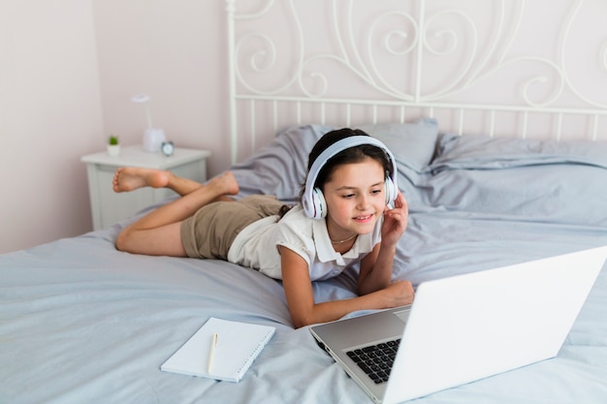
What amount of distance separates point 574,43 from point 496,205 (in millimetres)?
742

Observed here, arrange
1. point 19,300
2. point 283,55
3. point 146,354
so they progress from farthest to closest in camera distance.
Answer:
point 283,55
point 19,300
point 146,354

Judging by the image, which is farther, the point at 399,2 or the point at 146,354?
the point at 399,2

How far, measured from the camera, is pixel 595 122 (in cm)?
202

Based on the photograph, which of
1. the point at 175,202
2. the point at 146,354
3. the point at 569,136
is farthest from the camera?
the point at 569,136

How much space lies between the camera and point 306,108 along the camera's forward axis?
2.49 metres

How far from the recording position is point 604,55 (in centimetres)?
198

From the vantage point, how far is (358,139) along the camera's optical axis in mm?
1141

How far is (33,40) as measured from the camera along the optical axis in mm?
2520

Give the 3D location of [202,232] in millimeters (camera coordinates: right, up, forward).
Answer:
(-305, -90, 1614)

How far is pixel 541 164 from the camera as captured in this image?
6.05ft

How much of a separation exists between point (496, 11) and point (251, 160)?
114 centimetres

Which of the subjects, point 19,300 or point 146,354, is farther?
point 19,300

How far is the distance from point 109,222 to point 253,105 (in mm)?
898

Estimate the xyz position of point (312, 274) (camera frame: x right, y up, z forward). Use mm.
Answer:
(23, -184, 1361)

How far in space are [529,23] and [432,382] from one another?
1.72 metres

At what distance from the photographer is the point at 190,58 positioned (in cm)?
270

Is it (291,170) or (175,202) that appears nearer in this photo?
(175,202)

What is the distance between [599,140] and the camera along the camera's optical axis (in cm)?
205

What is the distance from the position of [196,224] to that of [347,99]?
106cm

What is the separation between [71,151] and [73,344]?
6.62 ft

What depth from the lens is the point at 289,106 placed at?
8.29 feet

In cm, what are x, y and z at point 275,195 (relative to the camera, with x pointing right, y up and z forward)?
(-10, 3, 200)
